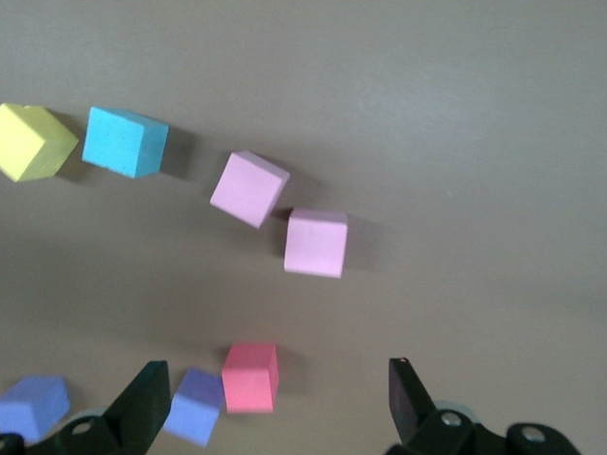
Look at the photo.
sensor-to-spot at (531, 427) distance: 10 centimetres
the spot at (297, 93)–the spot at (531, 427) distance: 39 centimetres
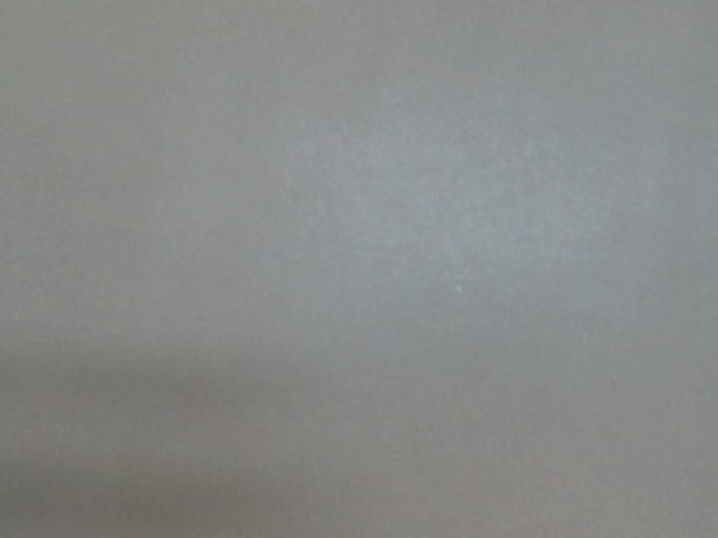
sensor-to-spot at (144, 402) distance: 60 centimetres
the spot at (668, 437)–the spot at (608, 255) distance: 13 centimetres
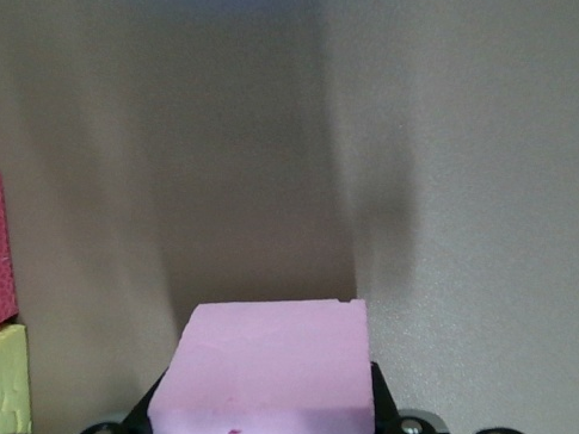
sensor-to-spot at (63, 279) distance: 19 centimetres
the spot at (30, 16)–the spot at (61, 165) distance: 6 centimetres
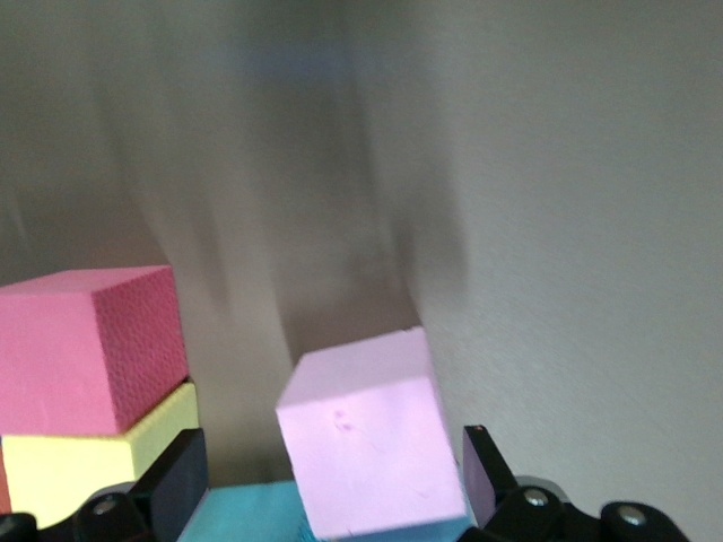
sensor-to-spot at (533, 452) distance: 23 centimetres
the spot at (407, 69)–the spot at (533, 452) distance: 20 centimetres
